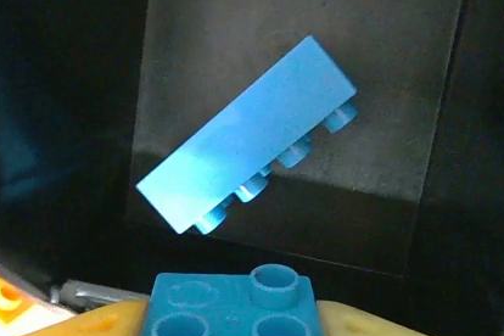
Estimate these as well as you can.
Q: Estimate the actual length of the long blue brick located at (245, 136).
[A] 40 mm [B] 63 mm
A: B
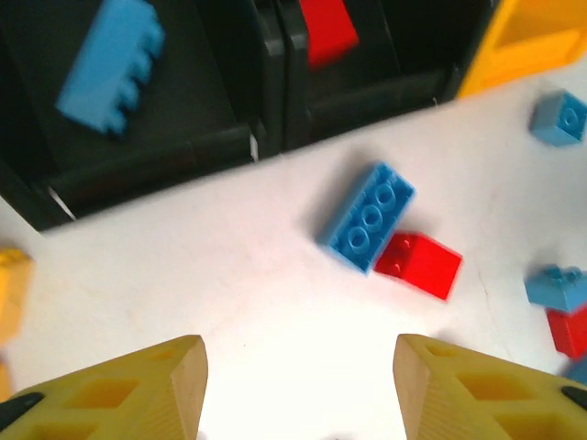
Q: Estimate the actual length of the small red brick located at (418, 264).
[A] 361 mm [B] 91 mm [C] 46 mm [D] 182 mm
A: C
